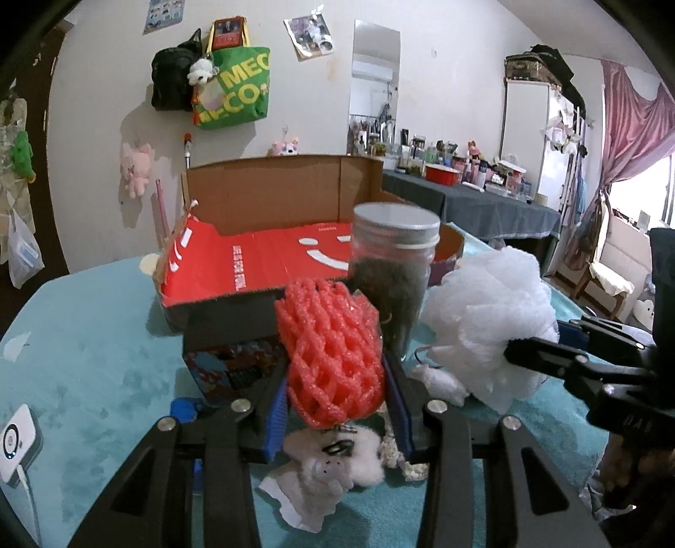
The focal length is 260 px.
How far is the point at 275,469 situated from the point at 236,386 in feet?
0.204

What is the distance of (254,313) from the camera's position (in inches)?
6.38

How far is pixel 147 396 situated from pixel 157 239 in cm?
128.0

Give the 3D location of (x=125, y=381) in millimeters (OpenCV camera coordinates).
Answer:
(-193, 81, 165)

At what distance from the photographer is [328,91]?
1.028 meters

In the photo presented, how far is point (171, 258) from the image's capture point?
256 millimetres

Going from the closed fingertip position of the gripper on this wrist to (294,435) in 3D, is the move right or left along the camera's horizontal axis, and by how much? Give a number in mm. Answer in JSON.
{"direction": "left", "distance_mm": 26}

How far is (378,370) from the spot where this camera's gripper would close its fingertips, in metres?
0.035

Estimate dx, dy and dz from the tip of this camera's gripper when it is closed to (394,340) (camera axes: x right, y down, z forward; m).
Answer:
(0.041, 0.000, 0.053)

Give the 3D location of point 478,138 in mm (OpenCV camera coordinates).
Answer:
(1033, -1132, 1448)

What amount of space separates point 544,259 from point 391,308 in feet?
6.092

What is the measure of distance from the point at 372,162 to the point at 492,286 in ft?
1.335

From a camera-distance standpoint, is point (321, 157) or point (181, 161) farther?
point (181, 161)

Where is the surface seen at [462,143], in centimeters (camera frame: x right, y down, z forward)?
(86.3, -104.2, 143.0)

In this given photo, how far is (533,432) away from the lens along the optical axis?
0.475 ft

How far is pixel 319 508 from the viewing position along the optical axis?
102mm

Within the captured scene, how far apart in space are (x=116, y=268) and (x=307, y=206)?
1.262 feet

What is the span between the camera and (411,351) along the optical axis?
0.761ft

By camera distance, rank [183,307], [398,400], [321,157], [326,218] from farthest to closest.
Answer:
[326,218], [321,157], [183,307], [398,400]

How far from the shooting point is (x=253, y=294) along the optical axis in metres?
0.226

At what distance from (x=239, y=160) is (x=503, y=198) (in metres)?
1.213

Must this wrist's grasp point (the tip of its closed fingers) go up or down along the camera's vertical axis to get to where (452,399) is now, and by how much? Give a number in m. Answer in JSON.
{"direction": "down", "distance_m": 0.048}

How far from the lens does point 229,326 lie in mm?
150

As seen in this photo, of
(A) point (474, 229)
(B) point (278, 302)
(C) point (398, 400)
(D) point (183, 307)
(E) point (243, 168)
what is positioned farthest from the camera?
(A) point (474, 229)

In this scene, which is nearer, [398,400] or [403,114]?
[398,400]

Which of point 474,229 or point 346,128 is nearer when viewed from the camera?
point 474,229

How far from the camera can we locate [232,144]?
102.2cm
